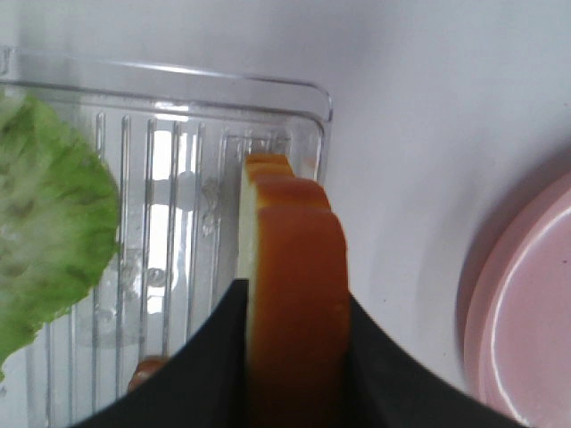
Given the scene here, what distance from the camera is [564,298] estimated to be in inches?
9.43

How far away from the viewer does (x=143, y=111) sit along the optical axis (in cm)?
20.2

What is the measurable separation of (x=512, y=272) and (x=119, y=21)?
0.735 feet

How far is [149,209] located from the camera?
0.210 meters

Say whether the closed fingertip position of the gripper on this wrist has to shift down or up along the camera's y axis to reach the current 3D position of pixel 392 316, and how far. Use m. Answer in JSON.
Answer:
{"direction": "down", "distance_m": 0.034}

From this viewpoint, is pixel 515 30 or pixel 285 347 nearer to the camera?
pixel 285 347

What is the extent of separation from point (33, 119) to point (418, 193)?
0.176 meters

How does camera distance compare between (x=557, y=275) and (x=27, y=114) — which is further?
(x=557, y=275)

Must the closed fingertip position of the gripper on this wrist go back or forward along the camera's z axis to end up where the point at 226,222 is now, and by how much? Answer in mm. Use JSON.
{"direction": "forward", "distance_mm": 95}

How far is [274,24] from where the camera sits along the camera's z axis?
0.202 metres

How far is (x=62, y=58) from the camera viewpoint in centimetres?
19.4

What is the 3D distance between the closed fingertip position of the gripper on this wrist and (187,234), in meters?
0.105

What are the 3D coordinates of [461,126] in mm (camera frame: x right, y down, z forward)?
(89, -34, 221)

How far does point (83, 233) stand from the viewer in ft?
0.655

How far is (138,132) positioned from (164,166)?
19 millimetres

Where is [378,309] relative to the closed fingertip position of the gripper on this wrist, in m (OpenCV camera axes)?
(0.050, 0.029, 0.113)

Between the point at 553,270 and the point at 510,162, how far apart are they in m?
0.063

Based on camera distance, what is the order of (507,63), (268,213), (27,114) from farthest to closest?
1. (507,63)
2. (27,114)
3. (268,213)

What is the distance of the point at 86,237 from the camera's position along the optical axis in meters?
0.201

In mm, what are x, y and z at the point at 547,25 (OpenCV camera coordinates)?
(129, -83, 217)

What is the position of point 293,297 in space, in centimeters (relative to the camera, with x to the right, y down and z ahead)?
(0.2, 1.9, 7.9)

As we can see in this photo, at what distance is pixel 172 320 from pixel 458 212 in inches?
6.12

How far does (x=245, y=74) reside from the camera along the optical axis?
0.670ft

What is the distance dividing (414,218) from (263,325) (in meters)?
0.164

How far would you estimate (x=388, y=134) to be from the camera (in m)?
0.217

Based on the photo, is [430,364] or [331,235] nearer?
[331,235]

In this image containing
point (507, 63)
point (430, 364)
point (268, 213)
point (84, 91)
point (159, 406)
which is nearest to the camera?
point (159, 406)
